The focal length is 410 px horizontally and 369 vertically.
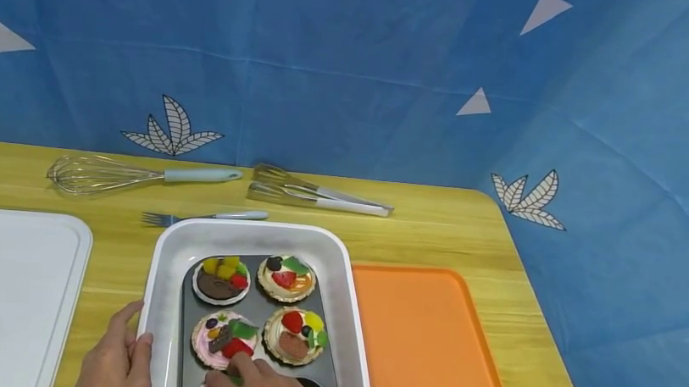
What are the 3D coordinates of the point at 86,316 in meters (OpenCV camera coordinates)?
(-0.318, 0.169, 0.462)

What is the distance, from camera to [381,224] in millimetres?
698

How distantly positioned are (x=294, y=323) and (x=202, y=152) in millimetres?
352

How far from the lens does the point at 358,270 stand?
2.076 feet

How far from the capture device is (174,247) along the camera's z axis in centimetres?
51.3

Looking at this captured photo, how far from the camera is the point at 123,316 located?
0.386 meters

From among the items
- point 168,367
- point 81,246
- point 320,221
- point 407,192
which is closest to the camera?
point 168,367

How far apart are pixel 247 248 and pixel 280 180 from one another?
15.5cm

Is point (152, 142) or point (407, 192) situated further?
point (407, 192)

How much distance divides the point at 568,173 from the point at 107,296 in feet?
2.283

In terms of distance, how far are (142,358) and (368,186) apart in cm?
46.8

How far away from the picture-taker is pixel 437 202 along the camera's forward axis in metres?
0.758

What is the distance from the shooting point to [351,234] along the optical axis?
672 mm

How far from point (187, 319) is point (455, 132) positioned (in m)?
0.505

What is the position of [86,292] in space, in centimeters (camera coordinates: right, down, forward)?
(-32.9, 14.1, 48.0)

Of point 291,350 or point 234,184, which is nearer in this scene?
point 291,350

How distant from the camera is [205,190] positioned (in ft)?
2.066

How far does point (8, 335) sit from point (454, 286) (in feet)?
1.972

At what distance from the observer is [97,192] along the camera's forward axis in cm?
56.7

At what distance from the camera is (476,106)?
0.636 meters

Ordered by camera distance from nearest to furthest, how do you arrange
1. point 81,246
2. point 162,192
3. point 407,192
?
point 81,246 → point 162,192 → point 407,192

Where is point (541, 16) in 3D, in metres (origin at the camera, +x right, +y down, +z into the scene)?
(0.225, -0.228, 0.534)

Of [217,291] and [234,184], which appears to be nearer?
[217,291]
